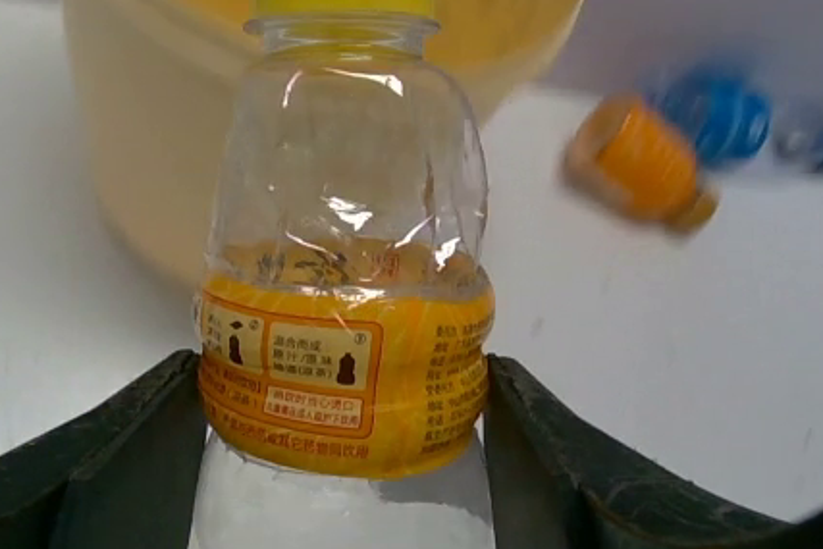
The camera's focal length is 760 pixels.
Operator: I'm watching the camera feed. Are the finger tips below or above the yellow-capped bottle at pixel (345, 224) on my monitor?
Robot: below
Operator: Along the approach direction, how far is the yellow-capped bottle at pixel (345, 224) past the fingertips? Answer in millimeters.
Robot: 7 millimeters
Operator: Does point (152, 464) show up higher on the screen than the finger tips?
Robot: no
